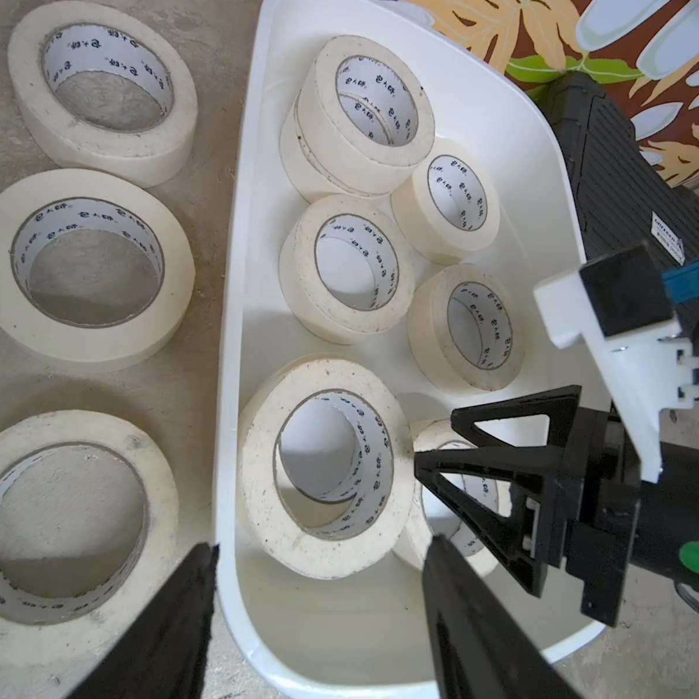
**If a grayscale depth render shows close things white and distant things black, which would be blacker, the art tape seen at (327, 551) or the top roll seen at (365, 112)?**
the top roll

**In a pixel editor, which arrow, left or right, would you hold to drag a marker placed on the larger-looking roll seen at (0, 622) over to the art tape?**
right

**If a robot that mixes up left and right were told to grab the one on the left in this view, which of the larger-looking roll seen at (0, 622) or the art tape would it grab?**
the art tape

**Towing the top roll seen at (365, 112) and the art tape away from the lens together, is the art tape the trailing one?**
yes

